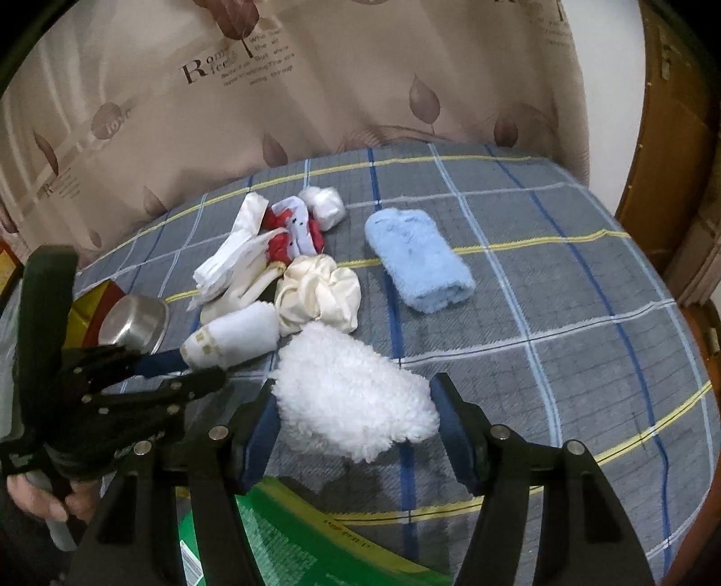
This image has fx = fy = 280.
the depth at the fluffy white mitt seen at (351, 397), in cm? Return JSON. Answer: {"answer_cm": 10.4}
Given the surface at (313, 465) and the surface at (446, 102), return the one farther from the camera. Return JSON. Answer: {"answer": "surface at (446, 102)"}
Is the surface at (495, 176) located more distant from the camera compared to the surface at (172, 410)? Return JSON. Answer: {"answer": true}
